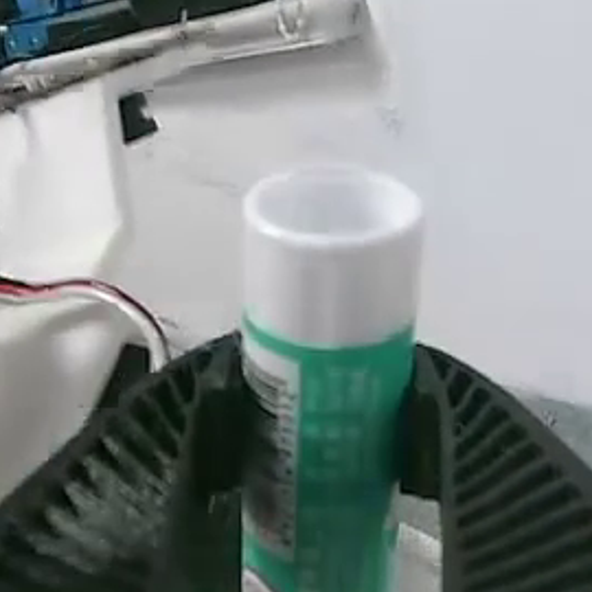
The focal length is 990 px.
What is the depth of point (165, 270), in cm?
95.4
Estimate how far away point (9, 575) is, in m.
0.083
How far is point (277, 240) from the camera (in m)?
0.108
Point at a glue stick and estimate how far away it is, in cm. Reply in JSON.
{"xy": [332, 248], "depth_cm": 10.7}
